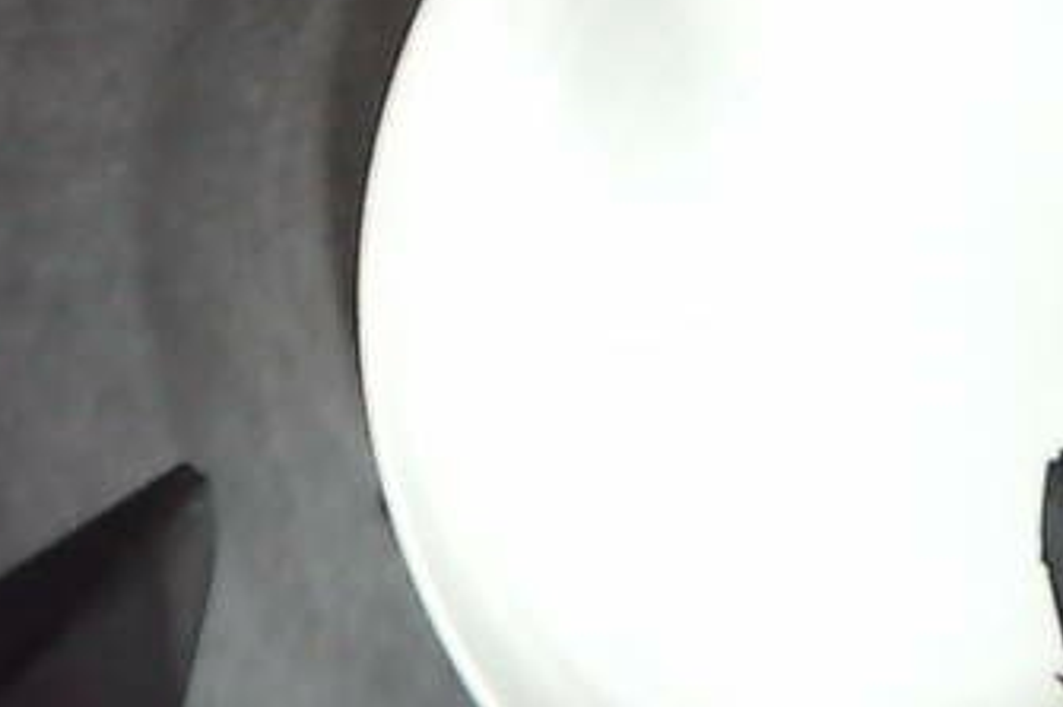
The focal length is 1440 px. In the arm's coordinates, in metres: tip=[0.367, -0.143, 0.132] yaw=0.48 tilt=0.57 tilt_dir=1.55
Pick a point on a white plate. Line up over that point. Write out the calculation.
White plate: pixel (928, 252)
Going straight down, the gripper lands at: (453, 441)
Error right in the picture ≈ 0.084 m
Error up in the picture ≈ 0.029 m
Picture right, in the arm's axes = (cos(yaw), sin(yaw)) = (cos(0.48), sin(0.48)) = (0.887, 0.462)
Picture up, in the arm's axes = (-sin(yaw), cos(yaw)) = (-0.462, 0.887)
Move = error right × picture right + error up × picture up = 0.084 × (0.887, 0.462) + 0.029 × (-0.462, 0.887) = (0.061, 0.065) m
New position = tip + move = (0.367, -0.143) + (0.061, 0.065) = (0.428, -0.078) m
Length of the move = √(0.061² + 0.065²) = 0.089 m
Lined up before moving (within 0.02 m)? 0.089 ≥ 0.02, so no
